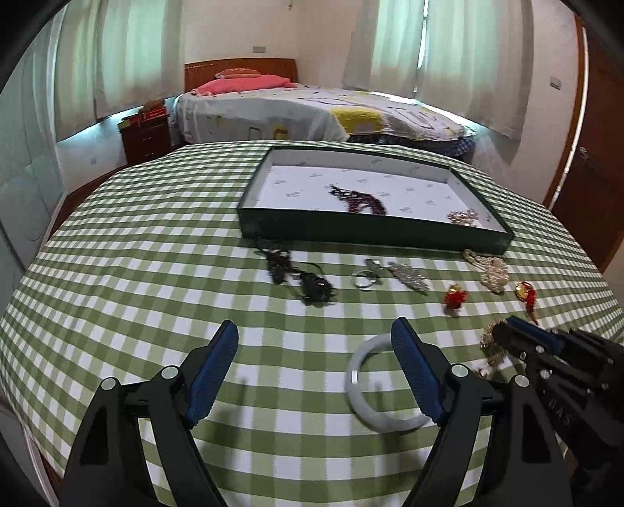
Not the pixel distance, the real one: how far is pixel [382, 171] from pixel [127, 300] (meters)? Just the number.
0.410
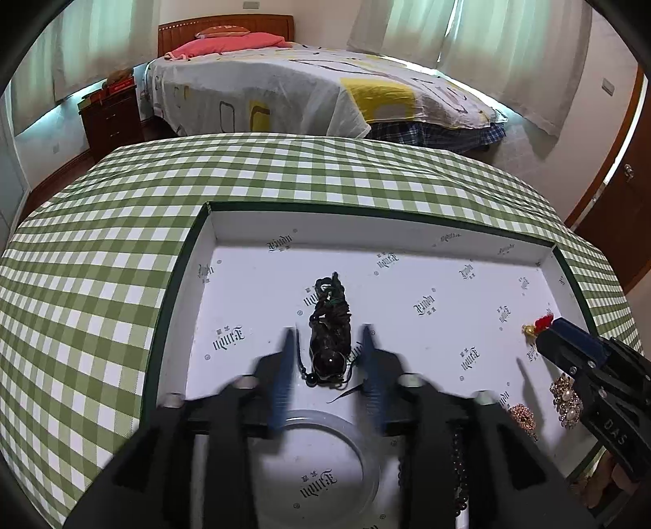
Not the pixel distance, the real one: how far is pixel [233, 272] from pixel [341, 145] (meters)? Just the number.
0.245
